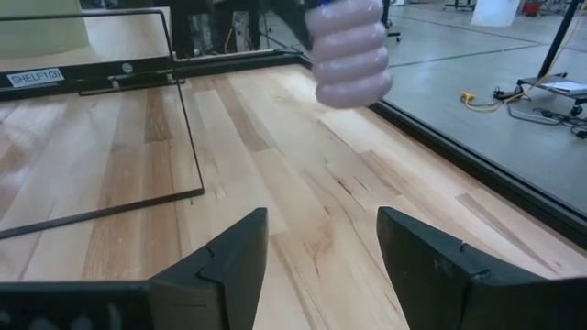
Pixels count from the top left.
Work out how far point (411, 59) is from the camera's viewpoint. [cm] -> Point (411, 59) sits about 379.4 centimeters away.
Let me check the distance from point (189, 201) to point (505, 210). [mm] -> roughly 329 millimeters
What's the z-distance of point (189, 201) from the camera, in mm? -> I'd estimate 319 millimeters.
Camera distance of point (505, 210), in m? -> I'd estimate 0.301 meters.
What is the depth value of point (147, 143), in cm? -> That's 42.4 centimeters.
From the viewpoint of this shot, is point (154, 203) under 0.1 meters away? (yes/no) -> No
